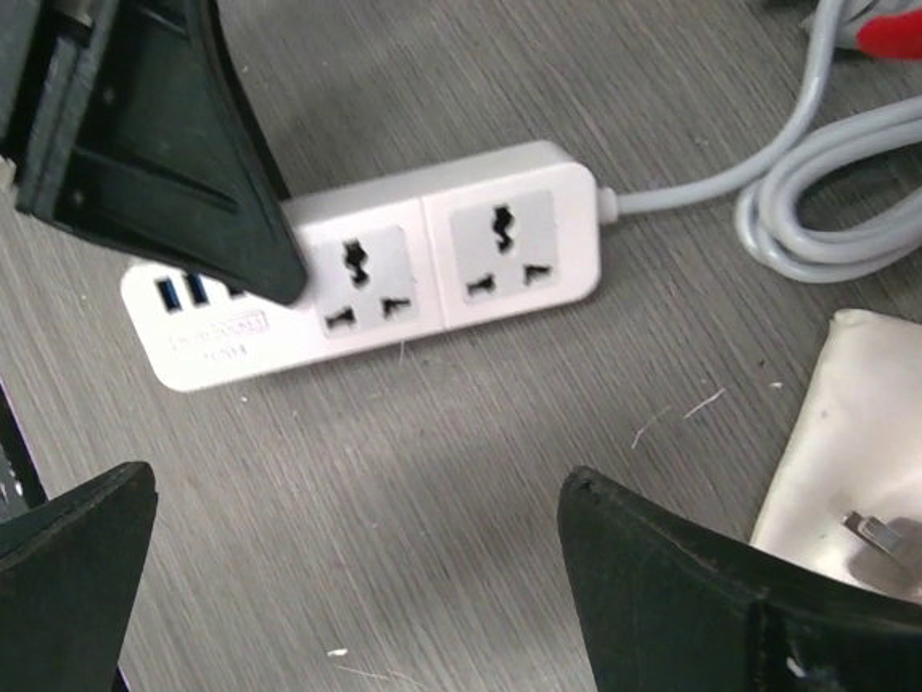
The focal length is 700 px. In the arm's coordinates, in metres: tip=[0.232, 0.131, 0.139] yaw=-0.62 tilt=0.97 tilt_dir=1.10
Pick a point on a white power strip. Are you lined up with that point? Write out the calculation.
White power strip: pixel (451, 245)
Going straight down, the gripper lands at: (426, 466)
Error right in the image ≈ 0.014 m
Error up in the image ≈ 0.073 m
Image right, in the arm's axes = (cos(yaw), sin(yaw)) = (cos(-0.62), sin(-0.62)) = (0.814, -0.581)
Image up, in the arm's axes = (-sin(yaw), cos(yaw)) = (0.581, 0.814)
Move = error right × image right + error up × image up = 0.014 × (0.814, -0.581) + 0.073 × (0.581, 0.814) = (0.054, 0.051) m
New position = tip + move = (0.232, 0.131) + (0.054, 0.051) = (0.286, 0.182) m
Distance to move = √(0.054² + 0.051²) = 0.074 m
Lined up (within 0.02 m)? 0.074 ≥ 0.02, so no
